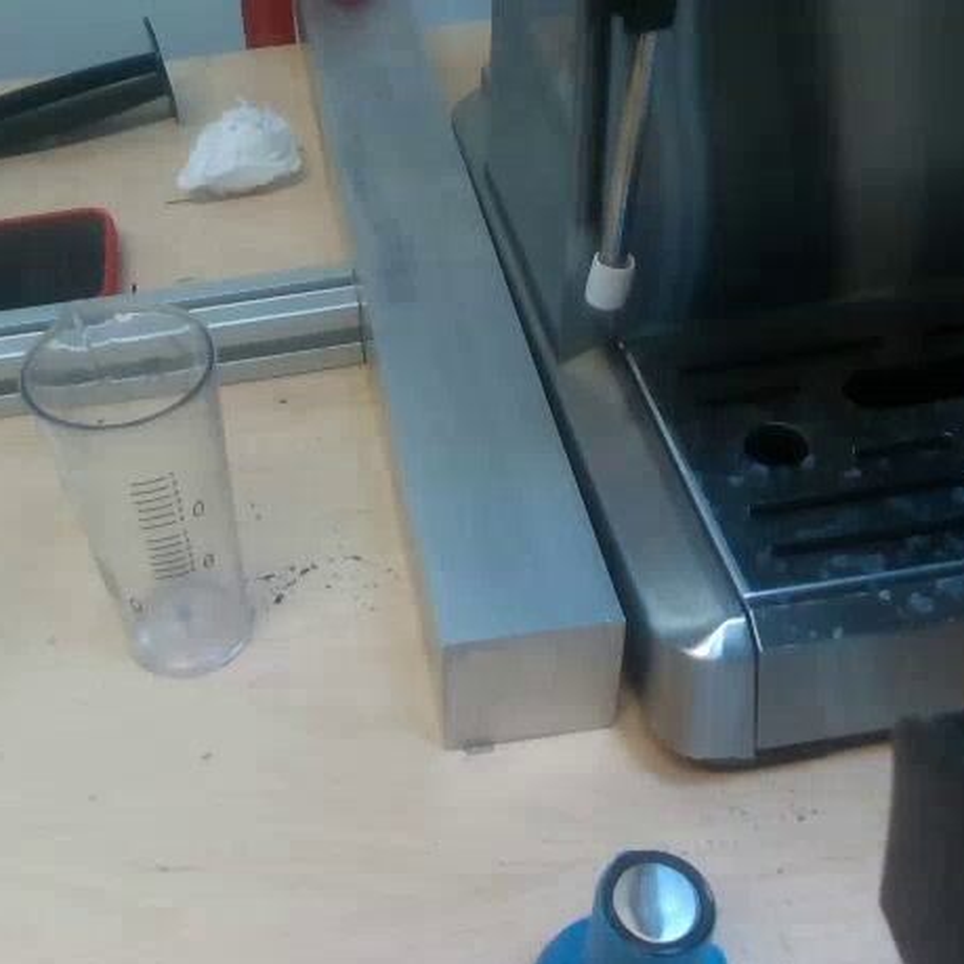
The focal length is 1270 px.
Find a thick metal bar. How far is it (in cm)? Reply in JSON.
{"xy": [458, 421], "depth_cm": 40.5}
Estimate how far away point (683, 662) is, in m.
0.338
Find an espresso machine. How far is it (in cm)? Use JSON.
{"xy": [786, 421], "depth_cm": 38.6}
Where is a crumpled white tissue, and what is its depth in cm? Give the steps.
Position in the image: (240, 152)
Endpoints: (186, 157), (296, 140)
Apparent span = sqrt((296 - 186)**2 + (157 - 140)**2) = 111 px
True span ~ 5.2 cm
Depth = focal length * true span / apparent span = 1270 * 5.2 / 111 = 59.5 cm
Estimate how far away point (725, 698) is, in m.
0.340
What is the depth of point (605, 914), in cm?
27.6
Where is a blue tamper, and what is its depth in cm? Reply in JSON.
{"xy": [641, 946], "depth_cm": 27.3}
